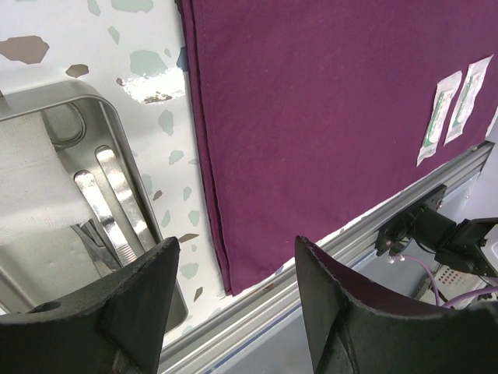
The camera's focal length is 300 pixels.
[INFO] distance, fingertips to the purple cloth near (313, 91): 16.2 centimetres
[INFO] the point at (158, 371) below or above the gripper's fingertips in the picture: below
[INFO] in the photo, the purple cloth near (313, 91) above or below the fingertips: above
